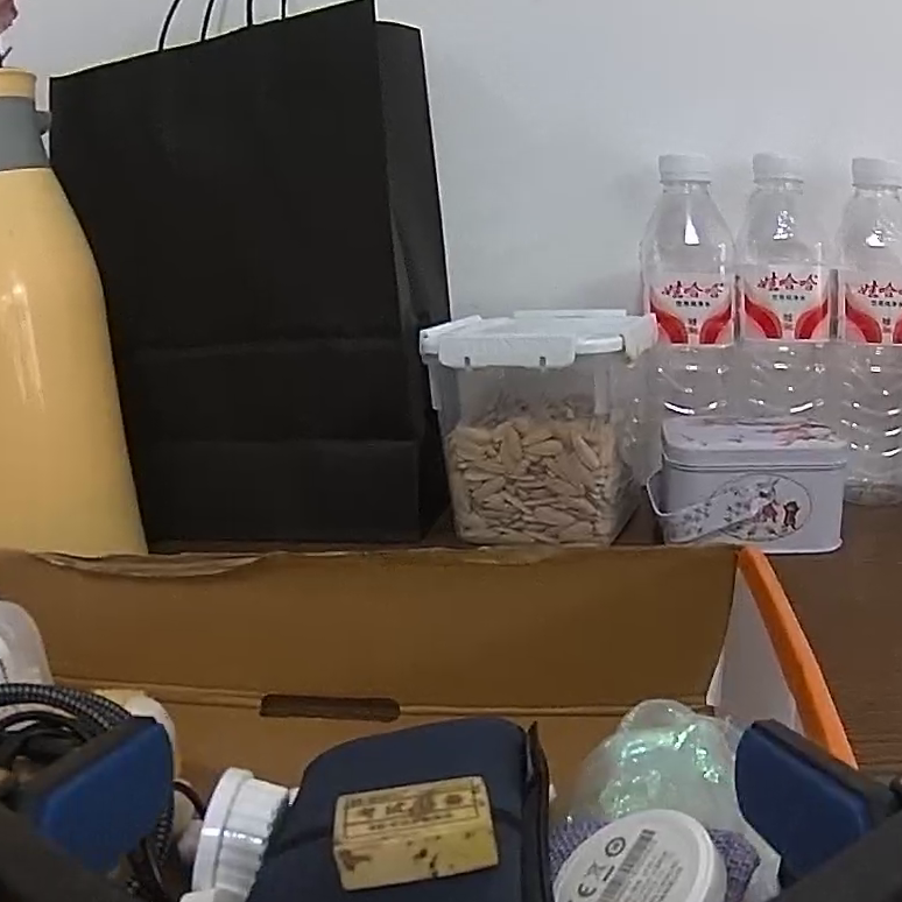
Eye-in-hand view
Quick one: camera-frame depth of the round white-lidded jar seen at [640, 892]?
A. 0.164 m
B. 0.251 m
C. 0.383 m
A
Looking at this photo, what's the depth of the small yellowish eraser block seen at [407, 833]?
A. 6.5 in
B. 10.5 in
A
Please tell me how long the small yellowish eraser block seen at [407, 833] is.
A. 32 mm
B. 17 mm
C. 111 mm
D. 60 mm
A
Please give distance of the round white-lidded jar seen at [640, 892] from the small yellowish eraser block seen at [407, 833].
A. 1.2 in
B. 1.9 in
B
